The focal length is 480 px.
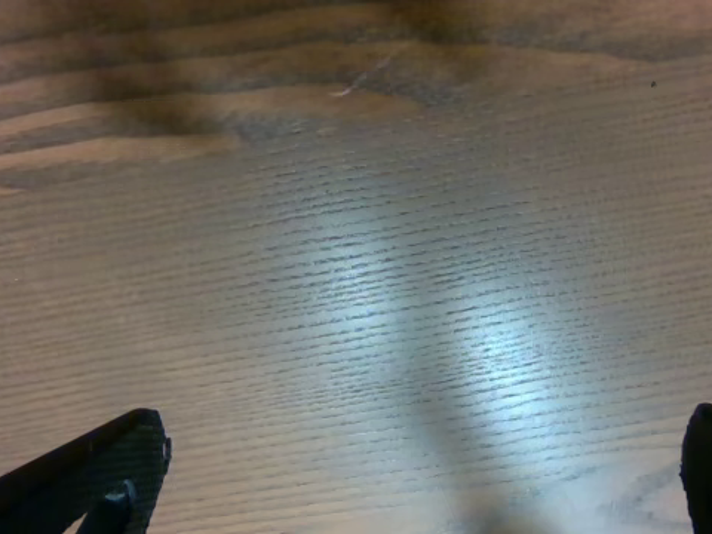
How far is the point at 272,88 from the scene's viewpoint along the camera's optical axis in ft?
0.512

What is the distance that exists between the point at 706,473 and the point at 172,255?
0.166 m

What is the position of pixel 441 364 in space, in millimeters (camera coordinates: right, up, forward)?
(36, -41, 199)

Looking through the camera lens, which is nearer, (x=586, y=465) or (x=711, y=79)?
(x=711, y=79)

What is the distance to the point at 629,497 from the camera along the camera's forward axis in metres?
0.235

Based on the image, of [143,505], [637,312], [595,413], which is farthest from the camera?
[595,413]

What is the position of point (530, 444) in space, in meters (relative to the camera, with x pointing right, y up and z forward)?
(0.081, -0.083, 0.218)

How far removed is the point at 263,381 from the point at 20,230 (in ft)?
0.333

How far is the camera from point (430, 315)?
0.623ft

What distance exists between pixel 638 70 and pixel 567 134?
3.0 centimetres

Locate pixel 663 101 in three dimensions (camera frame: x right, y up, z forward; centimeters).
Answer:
(10.7, 5.7, 15.8)

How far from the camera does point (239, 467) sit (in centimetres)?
21.9

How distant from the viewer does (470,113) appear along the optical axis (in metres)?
0.160

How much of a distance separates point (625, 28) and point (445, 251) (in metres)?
0.094

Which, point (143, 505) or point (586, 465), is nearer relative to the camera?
point (143, 505)

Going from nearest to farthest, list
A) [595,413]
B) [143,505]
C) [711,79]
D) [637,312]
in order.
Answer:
[143,505] → [711,79] → [637,312] → [595,413]

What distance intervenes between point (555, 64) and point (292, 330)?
13.4 centimetres

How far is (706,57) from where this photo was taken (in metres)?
0.152

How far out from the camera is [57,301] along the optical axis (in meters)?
0.185

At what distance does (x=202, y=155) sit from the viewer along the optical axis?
0.164 meters

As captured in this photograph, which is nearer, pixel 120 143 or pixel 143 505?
pixel 143 505

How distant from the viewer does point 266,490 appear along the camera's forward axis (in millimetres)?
226

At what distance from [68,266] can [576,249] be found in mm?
187
